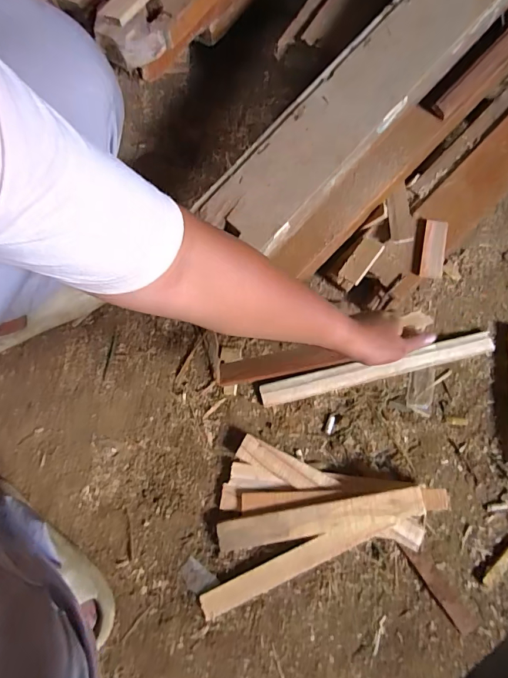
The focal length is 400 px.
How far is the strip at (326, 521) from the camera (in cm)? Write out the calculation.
Edge pixels: (217, 538), (423, 500)
Real size ≈ 30.1 cm
Apparent size = √((423 - 217)² + (538 - 500)²) = 209 px
Distance from the camera = focal length · real size / apparent size = 400 · 30.1 / 209 = 57.6 cm
